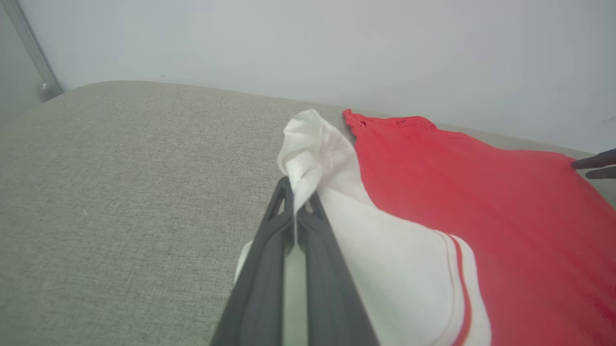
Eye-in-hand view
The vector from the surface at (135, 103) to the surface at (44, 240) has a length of 0.211 metres.
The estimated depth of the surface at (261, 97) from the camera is 0.373 metres.
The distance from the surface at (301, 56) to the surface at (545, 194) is 0.457 metres.
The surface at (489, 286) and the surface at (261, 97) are 0.352 metres apart.
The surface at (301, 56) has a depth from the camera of 0.497 metres.
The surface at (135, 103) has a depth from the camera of 0.309 metres.
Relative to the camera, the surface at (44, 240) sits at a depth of 0.154 metres.
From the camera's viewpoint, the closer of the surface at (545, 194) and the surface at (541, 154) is the surface at (545, 194).
